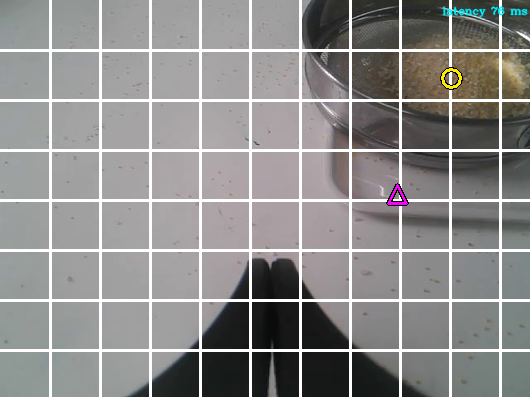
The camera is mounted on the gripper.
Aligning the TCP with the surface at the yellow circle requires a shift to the right.
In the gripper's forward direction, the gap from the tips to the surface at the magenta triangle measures 15.3 cm.
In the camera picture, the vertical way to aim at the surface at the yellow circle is up.
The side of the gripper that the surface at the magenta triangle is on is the right.
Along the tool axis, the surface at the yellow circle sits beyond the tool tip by 20.8 cm.
